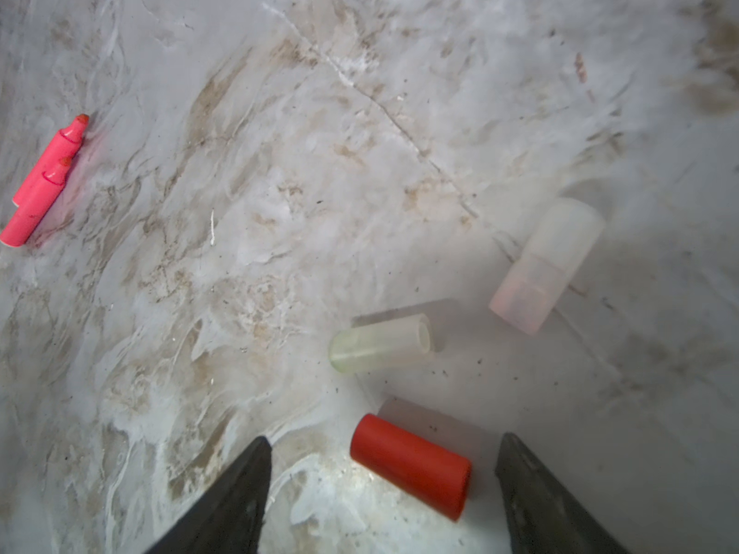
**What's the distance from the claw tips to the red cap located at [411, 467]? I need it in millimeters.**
9 millimeters

